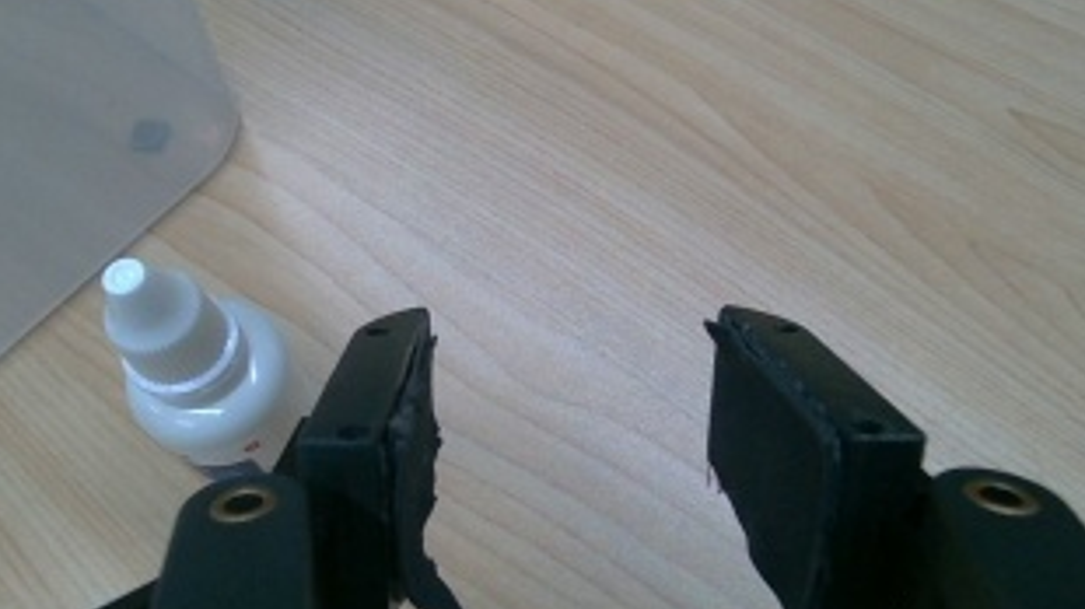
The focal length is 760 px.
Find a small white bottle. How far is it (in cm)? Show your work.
Pixel: (197, 344)
Edge pixels: (124, 369), (285, 362)
Size in pixels = sqrt((285 - 124)**2 + (369 - 362)**2) = 161 px
True size ~ 2.8 cm
Depth = focal length * true size / size in pixels = 760 * 2.8 / 161 = 13.2 cm
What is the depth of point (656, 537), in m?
0.18
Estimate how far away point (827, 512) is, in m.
0.07
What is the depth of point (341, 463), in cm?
7.2
